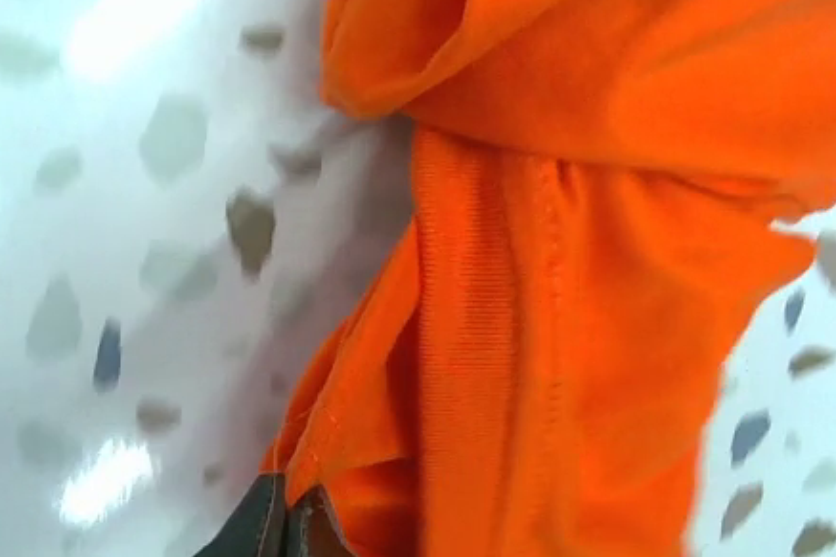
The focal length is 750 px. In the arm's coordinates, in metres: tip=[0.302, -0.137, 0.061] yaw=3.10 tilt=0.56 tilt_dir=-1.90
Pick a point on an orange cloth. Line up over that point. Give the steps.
Orange cloth: pixel (636, 83)
Where the gripper would land: (264, 407)
Gap right in the image ≈ 0.077 m
Gap up in the image ≈ 0.079 m
Image right, in the arm's axes = (cos(yaw), sin(yaw)) = (cos(3.10), sin(3.10)) = (-0.999, 0.042)
Image up, in the arm's axes = (-sin(yaw), cos(yaw)) = (-0.042, -0.999)
Move = gap right × image right + gap up × image up = 0.077 × (-0.999, 0.042) + 0.079 × (-0.042, -0.999) = (-0.080, -0.076) m
New position = tip + move = (0.302, -0.137) + (-0.080, -0.076) = (0.222, -0.213) m
Length of the move = √((-0.080)² + (-0.076)²) = 0.110 m
Lined up before the move (within 0.02 m)? 0.110 ≥ 0.02, so no
